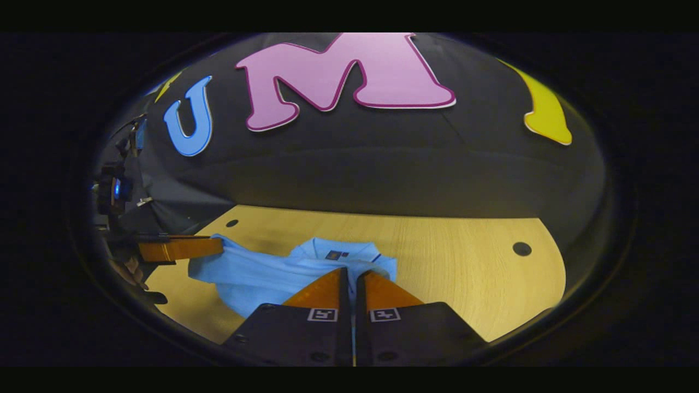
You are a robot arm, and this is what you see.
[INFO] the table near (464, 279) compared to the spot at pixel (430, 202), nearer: table near (464, 279)
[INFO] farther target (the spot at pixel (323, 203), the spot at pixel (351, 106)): spot at pixel (323, 203)
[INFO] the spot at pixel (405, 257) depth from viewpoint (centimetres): 31.1
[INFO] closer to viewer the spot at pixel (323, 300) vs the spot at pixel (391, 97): spot at pixel (323, 300)
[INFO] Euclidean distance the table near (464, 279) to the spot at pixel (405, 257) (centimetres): 14.4
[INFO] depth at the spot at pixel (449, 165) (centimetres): 25.3
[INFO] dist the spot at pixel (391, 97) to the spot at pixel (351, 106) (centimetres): 6.5
